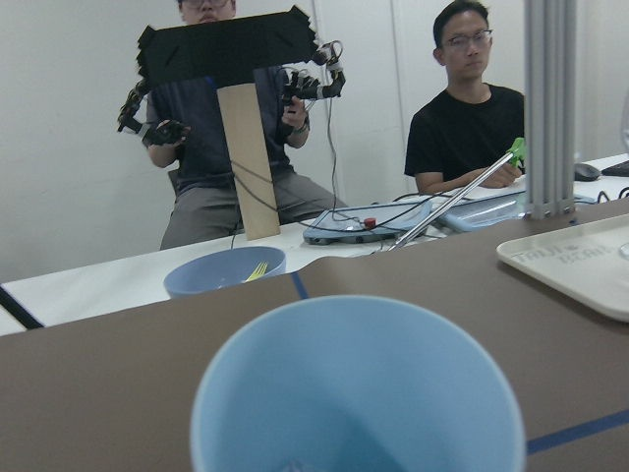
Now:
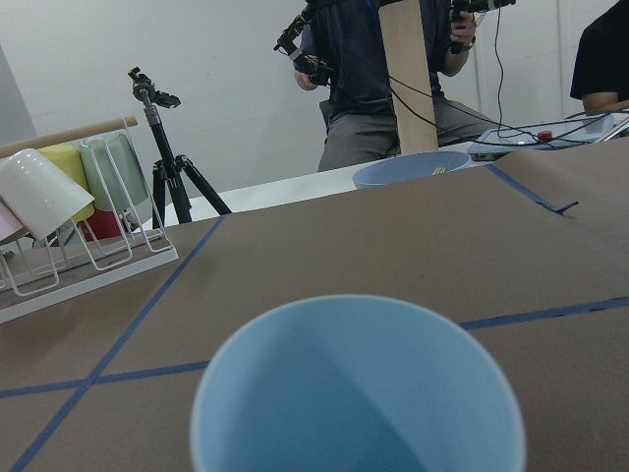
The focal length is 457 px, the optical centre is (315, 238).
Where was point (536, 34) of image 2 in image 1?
[380, 111]
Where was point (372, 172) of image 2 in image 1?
[191, 270]
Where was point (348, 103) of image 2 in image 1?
[195, 176]
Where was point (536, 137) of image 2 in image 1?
[362, 224]
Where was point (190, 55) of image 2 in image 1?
[29, 112]
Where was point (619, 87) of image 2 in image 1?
[445, 167]
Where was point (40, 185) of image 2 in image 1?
out of view
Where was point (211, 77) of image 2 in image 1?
[54, 136]
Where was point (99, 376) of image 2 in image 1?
out of view
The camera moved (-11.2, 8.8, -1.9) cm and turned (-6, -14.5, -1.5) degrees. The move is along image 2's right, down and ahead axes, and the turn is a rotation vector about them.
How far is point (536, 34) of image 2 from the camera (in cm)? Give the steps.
In image 1: (380, 111)
Lens distortion: small
Without the rotation = (380, 111) rotated by (6, 14.5, 1.5) degrees = (515, 49)
Parallax in x = 515 - 536 = -21 px
Pixels from centre = 515 - 315 = 200 px
Depth = (focal length * move right - pixels from centre * move ahead) / parallax = (457 * (-11.2) - 200 * (-1.9)) / (-21) = (-5118.4 - (-380)) / (-21) = -4738.4 / (-21) = 225.6 cm
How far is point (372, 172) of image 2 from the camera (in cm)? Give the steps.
In image 1: (191, 270)
Lens distortion: small
Without the rotation = (191, 270) rotated by (6, 14.5, 1.5) degrees = (310, 220)
Parallax in x = 310 - 372 = -62 px
Pixels from centre = 310 - 315 = -5 px
Depth = (focal length * move right - pixels from centre * move ahead) / parallax = (457 * (-11.2) - (-5) * (-1.9)) / (-62) = (-5118.4 - 9.5) / (-62) = -5127.9 / (-62) = 82.7 cm
